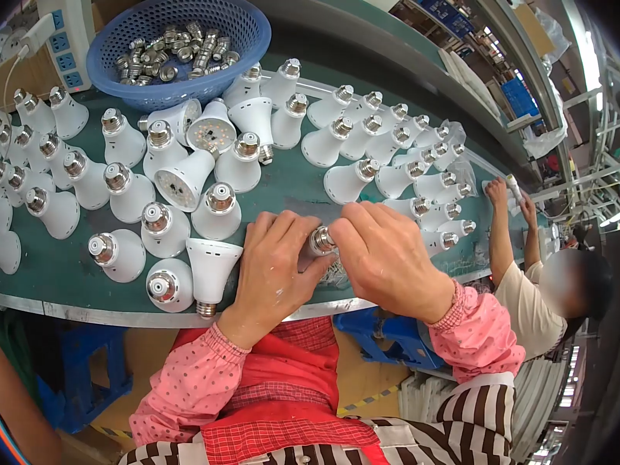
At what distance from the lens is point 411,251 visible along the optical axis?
0.192 metres

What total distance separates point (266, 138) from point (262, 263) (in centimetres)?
18.6

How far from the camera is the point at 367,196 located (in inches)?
15.79

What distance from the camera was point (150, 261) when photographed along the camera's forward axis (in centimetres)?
24.4

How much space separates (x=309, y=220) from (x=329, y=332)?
329 mm

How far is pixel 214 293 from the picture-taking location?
0.243 m

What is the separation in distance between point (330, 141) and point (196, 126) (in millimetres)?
192

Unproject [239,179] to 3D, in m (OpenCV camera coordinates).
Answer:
(-0.090, -0.067, 0.289)

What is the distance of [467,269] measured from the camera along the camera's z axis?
1.712 feet

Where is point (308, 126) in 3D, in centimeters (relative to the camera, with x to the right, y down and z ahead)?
(-0.1, -18.1, 37.9)

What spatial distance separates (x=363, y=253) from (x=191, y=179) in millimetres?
194

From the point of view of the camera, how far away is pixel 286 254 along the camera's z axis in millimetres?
228

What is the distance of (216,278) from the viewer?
0.235 m

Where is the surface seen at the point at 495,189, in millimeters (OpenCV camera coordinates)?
(603, -142, 587)

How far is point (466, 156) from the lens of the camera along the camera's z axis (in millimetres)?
602

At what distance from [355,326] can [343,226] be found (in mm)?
935

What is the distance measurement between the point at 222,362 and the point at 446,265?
489 millimetres

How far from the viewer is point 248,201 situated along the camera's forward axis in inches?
12.43
